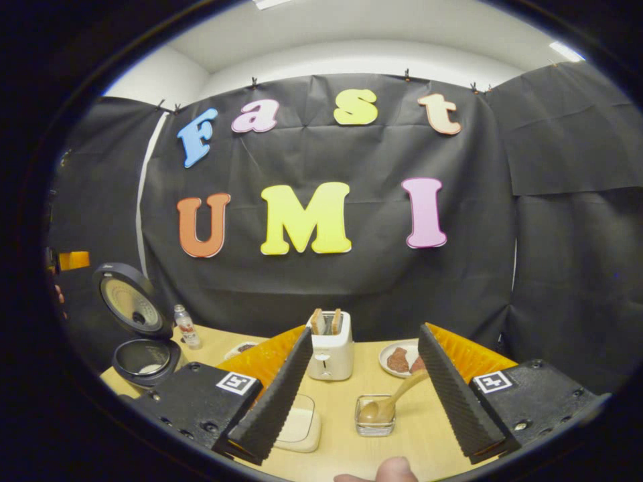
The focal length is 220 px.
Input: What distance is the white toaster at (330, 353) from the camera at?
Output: Roughly 18.0in.
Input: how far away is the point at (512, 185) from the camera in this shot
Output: Roughly 27.0in.
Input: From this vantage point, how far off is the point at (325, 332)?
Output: Roughly 22.2in.
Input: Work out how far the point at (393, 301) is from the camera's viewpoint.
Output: Roughly 30.7in.
